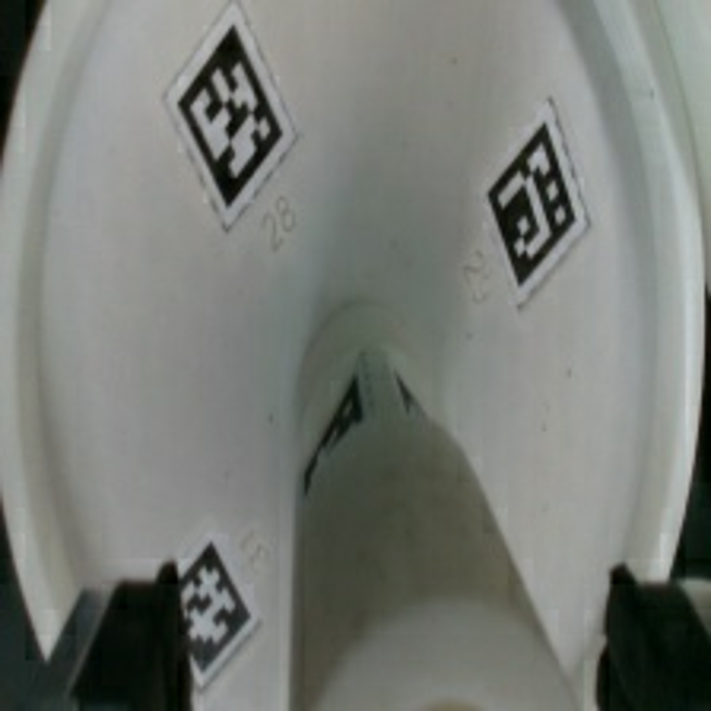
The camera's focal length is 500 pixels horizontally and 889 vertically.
The scene depth at point (258,350) is 15.2 centimeters.
The distance from the camera to point (157,287) is 14.6 centimeters.
Out of point (411,211) and point (420,449), closest to the camera is point (420,449).
The estimated depth of point (7,182) from the camera is 12.6 centimeters.
From where the picture was taken, point (576,195) is about 15.3 centimeters away.
Measured point to point, point (420,449) and point (576,195) are 9.0 centimeters apart.
In camera coordinates, point (61,80) has a depth of 12.5 centimeters.
